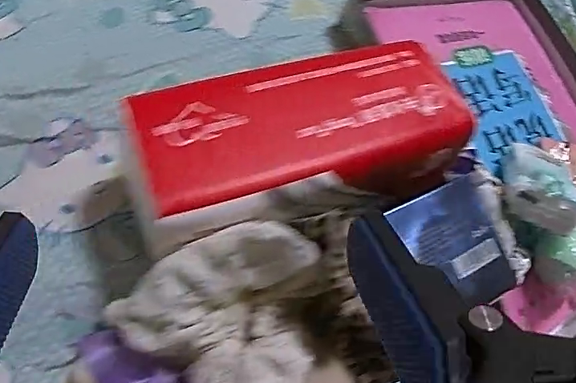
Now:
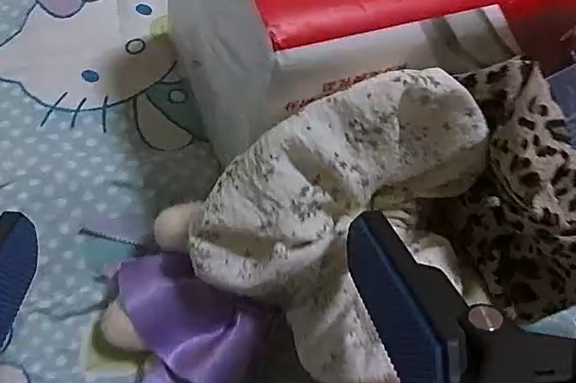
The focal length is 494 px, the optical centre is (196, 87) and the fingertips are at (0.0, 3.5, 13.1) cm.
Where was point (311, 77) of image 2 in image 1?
[190, 228]
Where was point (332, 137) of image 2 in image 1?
[198, 265]
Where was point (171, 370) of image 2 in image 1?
out of view
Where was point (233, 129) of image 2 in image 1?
[153, 253]
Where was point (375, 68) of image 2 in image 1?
[231, 221]
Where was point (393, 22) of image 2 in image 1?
[242, 193]
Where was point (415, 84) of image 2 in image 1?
[248, 234]
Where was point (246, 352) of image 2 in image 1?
out of view
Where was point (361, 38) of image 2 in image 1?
[218, 206]
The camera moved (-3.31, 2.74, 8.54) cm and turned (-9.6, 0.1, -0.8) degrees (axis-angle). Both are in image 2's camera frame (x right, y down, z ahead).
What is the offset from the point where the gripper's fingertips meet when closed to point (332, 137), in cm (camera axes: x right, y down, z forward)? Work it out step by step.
Same point in image 1: (198, 265)
Lens distortion: small
With the camera's turn undone = (198, 265) rotated by (9.6, -0.1, 0.8) degrees = (195, 176)
Shift in x = 195 - 332 = -137 px
Pixels from centre = 195 - 196 = -1 px
Depth = (focal length * move right - pixels from centre * move ahead) / shift = (494 * (-3.31) - (-1) * 8.54) / (-137) = (-1635.14 - (-8.54)) / (-137) = -1626.6 / (-137) = 11.9 cm
Right of the camera = (x - centre x) * depth / focal length = (332 - 196) * 11.9 / 494 = 3.3 cm
Down from the camera = (y - centre y) * depth / focal length = (137 - 87) * 11.9 / 494 = 1.2 cm
From the fingertips = (right, down, depth) - fingertips = (3.3, 1.2, 11.9) - (0.0, 3.5, 13.1) = (3.3, -2.3, -1.2) cm
Is that point where the fingertips would close? no
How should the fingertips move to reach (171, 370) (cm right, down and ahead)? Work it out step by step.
Same point in image 1: out of view, so can't triangulate
Estimated depth ~ 13.9 cm
Right of the camera ~ -0.8 cm
Down from the camera ~ 9.0 cm
From the fingertips = (right, down, depth) - fingertips = (-0.8, 9.0, 13.9) - (0.0, 3.5, 13.1) = (-0.8, 5.5, 0.8) cm
Is that point where the fingertips would close? no
